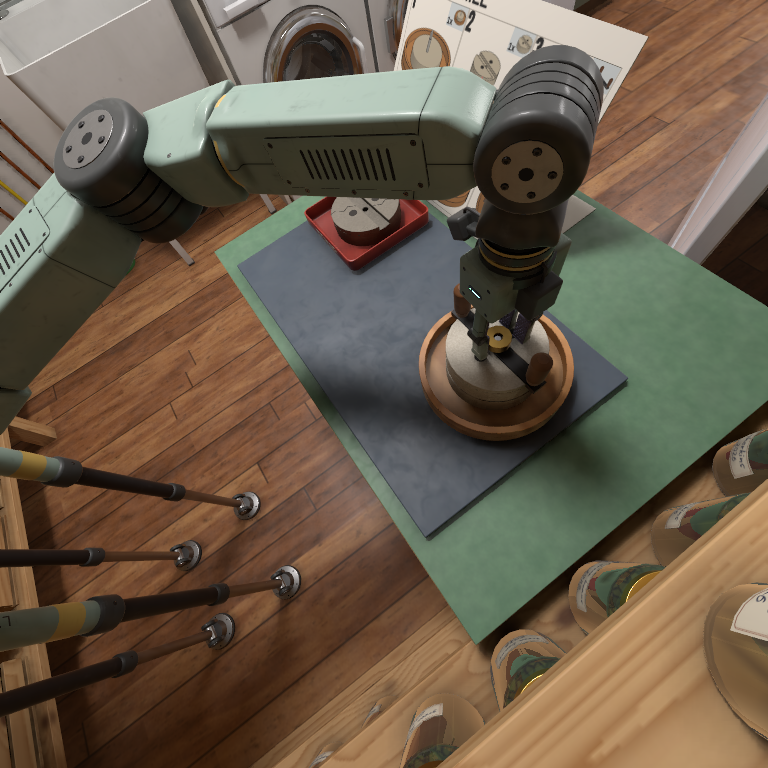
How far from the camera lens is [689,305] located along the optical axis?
0.560 metres

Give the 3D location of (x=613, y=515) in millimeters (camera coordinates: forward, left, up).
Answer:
(466, -288, -165)

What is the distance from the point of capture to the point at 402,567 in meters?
1.169

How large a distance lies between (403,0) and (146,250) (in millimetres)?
1687

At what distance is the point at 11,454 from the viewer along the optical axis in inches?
23.85

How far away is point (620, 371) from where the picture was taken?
1.724ft

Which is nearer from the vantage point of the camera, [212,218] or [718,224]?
[718,224]

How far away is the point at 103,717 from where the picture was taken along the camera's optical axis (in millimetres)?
1143

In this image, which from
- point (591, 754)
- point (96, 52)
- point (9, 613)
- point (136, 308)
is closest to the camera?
point (591, 754)

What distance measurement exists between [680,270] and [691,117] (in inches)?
72.01

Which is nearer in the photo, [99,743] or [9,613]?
[9,613]

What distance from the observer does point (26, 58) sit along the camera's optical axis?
4.612 ft

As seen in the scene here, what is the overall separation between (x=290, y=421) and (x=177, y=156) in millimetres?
1207

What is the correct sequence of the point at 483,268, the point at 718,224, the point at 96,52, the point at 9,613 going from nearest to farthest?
the point at 483,268
the point at 9,613
the point at 718,224
the point at 96,52

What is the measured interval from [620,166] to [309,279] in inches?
68.79

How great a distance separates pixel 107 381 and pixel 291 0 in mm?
1699

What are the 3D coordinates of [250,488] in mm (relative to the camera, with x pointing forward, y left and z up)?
(1361, 490, -384)

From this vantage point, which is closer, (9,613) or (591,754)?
(591,754)

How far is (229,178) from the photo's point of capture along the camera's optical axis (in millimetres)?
322

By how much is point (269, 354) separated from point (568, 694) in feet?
4.982

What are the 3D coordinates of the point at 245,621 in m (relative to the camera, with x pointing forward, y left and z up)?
(1.184, 0.442, -0.758)

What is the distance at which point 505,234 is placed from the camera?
279 mm

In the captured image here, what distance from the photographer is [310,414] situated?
1441 mm
